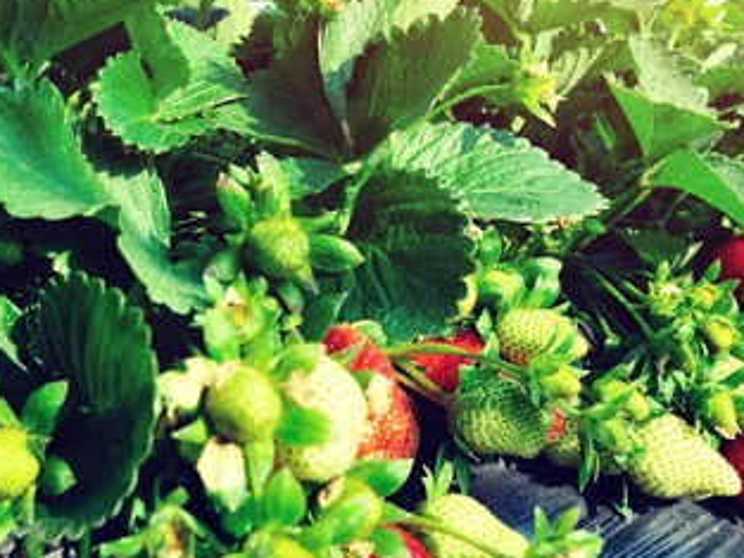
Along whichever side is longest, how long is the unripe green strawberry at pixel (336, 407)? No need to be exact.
Estimated 0.02 m.
